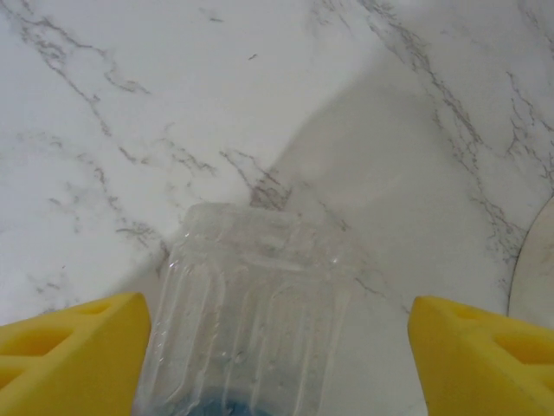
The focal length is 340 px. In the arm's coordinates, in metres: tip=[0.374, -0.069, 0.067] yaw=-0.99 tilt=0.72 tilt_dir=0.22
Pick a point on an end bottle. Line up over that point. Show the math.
End bottle: pixel (251, 303)
Spot straight below the gripper: (241, 292)
Offset right in the image ≈ 0.004 m
Offset up in the image ≈ -0.005 m
Image right, in the arm's axes = (cos(yaw), sin(yaw)) = (cos(-0.99), sin(-0.99)) = (0.549, -0.836)
Image up, in the arm's axes = (-sin(yaw), cos(yaw)) = (0.836, 0.549)
Move = offset right · image right + offset up · image up = 0.004 · (0.549, -0.836) + (-0.005) · (0.836, 0.549) = (-0.002, -0.006) m
Target = tip + move = (0.374, -0.069) + (-0.002, -0.006) = (0.372, -0.075) m
Distance to move = √((-0.002)² + (-0.006)²) = 0.006 m
Already lined up (within 0.02 m)? 0.006 < 0.02, so yes
